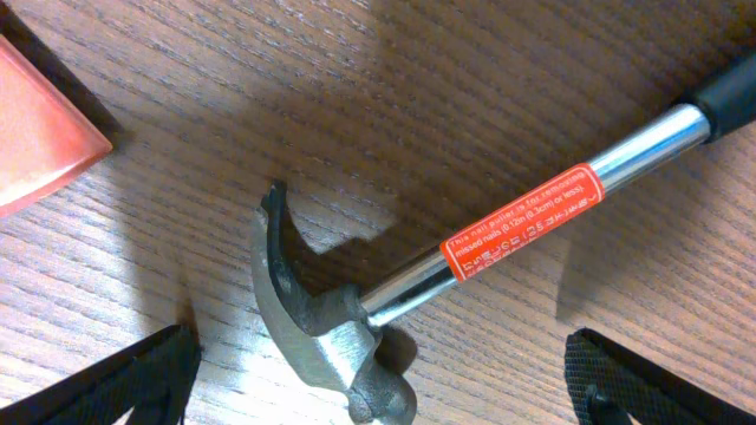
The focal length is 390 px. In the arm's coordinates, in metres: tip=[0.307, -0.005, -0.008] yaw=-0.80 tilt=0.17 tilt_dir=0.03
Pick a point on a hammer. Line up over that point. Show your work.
Hammer: pixel (324, 326)
Where the gripper would land: (377, 348)
Offset right in the image ~ -0.013 m
Offset up in the image ~ 0.013 m
Image right, in the arm's axes = (cos(yaw), sin(yaw)) = (cos(-0.80), sin(-0.80)) = (0.697, -0.717)
Image up, in the arm's axes = (-sin(yaw), cos(yaw)) = (0.717, 0.697)
Move = offset right * image right + offset up * image up = -0.013 * (0.697, -0.717) + 0.013 * (0.717, 0.697) = (0.000, 0.018) m
Goal = tip + move = (0.307, -0.005) + (0.000, 0.018) = (0.307, 0.013) m
Distance to move = sqrt(0.000**2 + 0.018**2) = 0.018 m
Lined up before moving (within 0.02 m)? 0.018 < 0.02, so yes
